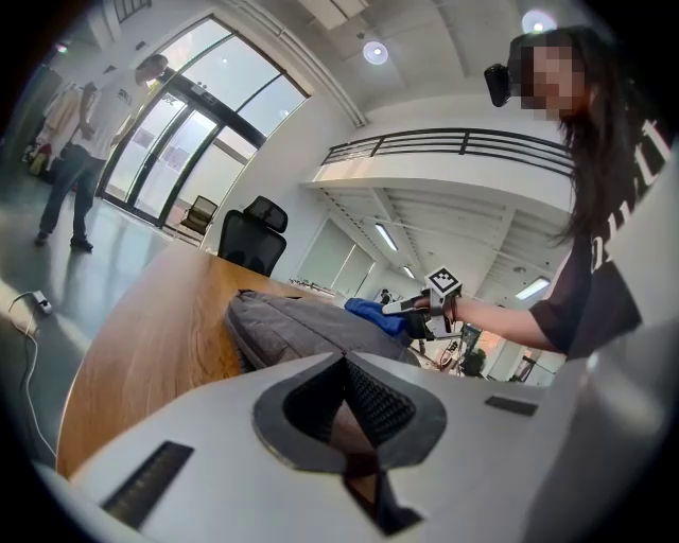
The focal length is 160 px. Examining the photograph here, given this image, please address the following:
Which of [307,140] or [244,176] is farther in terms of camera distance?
[307,140]

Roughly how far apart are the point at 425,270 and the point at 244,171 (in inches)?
219.96

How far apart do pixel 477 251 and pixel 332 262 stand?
3732mm

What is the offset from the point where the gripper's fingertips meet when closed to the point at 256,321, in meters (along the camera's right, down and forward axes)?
(-0.143, 0.024, 0.117)

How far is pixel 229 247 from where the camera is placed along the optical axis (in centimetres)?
94.3

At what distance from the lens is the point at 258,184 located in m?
2.886

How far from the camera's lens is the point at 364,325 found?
287 millimetres

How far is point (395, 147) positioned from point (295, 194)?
7.726ft

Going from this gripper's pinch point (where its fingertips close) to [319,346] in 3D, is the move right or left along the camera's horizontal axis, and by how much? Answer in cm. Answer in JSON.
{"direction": "left", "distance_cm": 3.7}

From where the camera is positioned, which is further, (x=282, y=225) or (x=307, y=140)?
(x=307, y=140)

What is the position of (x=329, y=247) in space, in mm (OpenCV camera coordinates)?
(-381, -721, 4631)

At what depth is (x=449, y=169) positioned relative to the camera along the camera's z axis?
1453 mm

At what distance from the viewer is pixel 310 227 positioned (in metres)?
4.012

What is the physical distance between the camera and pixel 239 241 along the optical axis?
99.0 cm

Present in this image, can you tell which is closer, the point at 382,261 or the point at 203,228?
the point at 203,228

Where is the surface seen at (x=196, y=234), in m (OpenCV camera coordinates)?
(-2.864, -0.736, 2.470)

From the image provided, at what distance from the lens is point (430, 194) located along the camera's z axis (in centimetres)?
210.2

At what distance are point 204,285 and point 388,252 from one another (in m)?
5.392

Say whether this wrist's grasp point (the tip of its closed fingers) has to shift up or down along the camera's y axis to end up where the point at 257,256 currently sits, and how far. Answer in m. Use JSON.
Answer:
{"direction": "up", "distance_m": 0.175}

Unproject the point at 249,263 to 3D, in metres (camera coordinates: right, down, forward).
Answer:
(-0.682, -0.064, 1.083)

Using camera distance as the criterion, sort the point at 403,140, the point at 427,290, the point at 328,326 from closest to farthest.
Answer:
the point at 328,326
the point at 427,290
the point at 403,140

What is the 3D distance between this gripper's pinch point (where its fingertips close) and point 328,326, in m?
0.144

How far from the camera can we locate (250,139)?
256.9 cm

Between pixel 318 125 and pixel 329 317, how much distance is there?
4654mm

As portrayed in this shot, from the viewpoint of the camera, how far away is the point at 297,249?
399.3 centimetres

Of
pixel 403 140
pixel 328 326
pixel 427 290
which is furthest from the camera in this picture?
pixel 403 140

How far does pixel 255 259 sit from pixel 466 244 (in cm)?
335.5
